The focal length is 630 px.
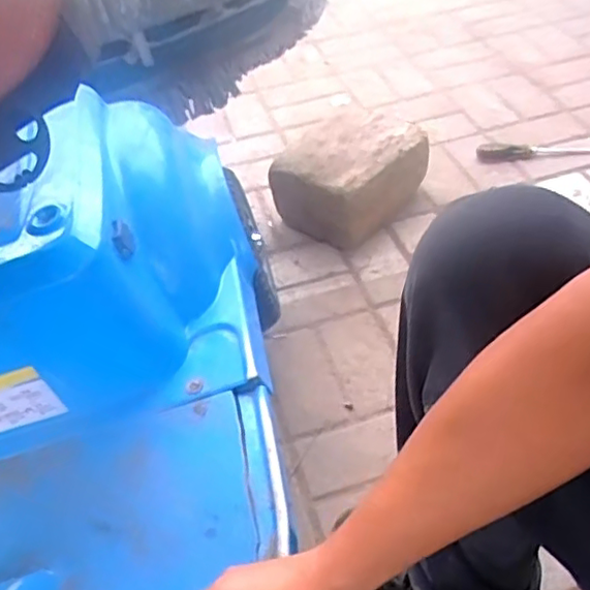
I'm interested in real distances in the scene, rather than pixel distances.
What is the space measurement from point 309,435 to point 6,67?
1.968ft

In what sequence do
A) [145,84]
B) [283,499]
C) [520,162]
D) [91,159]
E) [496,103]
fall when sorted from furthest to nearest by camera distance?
[496,103] > [520,162] > [145,84] > [91,159] > [283,499]

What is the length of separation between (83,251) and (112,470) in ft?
0.68

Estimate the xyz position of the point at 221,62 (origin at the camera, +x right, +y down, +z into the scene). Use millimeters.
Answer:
(-111, -351, 997)

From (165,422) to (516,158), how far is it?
0.89 meters

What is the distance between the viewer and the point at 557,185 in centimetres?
114.3

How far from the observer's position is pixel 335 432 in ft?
2.80

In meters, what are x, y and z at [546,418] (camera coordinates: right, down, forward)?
(0.127, 0.063, 0.313)

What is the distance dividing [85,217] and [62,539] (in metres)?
0.30

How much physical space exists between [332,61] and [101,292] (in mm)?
1084

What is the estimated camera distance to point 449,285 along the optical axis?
40.9 cm

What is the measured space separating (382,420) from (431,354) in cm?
44.5

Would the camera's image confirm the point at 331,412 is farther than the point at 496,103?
No

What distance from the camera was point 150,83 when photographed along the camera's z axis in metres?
0.99

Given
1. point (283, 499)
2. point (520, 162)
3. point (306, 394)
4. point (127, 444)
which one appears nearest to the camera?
point (283, 499)

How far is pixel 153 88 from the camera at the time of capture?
1.00 meters

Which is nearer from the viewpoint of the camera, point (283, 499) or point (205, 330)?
point (283, 499)

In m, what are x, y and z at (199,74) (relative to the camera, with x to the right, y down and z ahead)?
(-0.145, -0.335, 1.004)

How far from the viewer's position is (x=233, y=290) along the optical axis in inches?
27.77

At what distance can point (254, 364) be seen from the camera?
0.64 meters

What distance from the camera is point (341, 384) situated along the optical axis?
0.91 meters

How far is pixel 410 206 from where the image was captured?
112.5 cm

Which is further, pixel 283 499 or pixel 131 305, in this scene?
pixel 131 305
